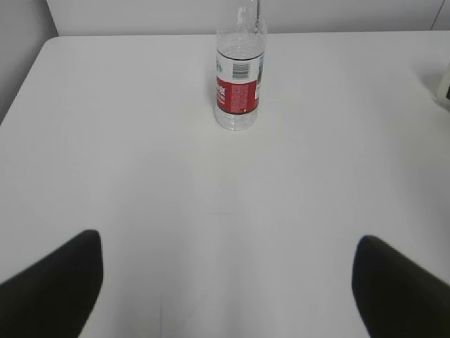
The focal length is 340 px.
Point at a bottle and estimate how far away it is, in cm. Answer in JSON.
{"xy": [242, 27], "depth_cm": 40.2}
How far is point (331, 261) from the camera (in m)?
0.364
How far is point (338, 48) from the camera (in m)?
0.665
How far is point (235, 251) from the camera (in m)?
0.372
